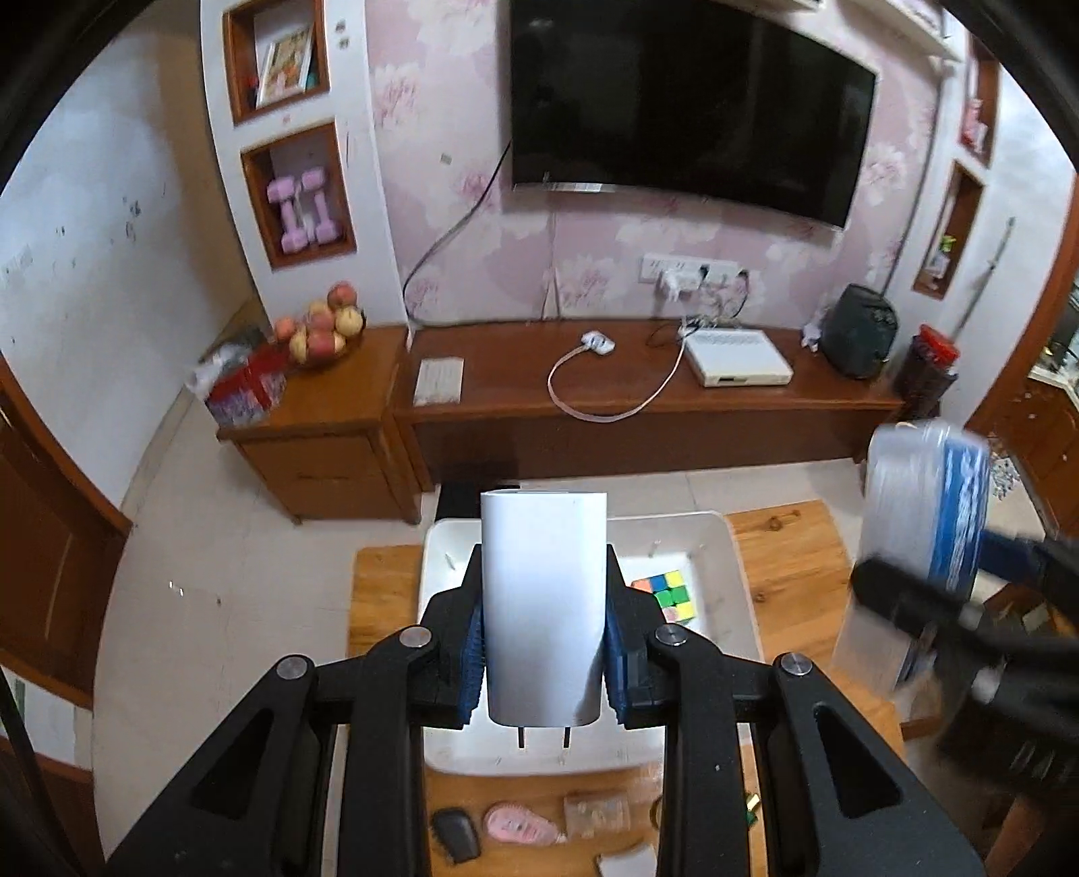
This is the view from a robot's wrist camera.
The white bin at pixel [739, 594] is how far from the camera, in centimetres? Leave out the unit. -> 35.1
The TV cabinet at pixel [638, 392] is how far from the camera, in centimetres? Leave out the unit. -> 104.8
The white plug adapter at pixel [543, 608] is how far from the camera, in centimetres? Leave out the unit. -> 8.0
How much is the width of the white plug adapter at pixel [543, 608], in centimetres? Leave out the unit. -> 2.6
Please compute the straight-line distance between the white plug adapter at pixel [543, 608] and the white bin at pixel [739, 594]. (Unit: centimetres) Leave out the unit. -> 34.8
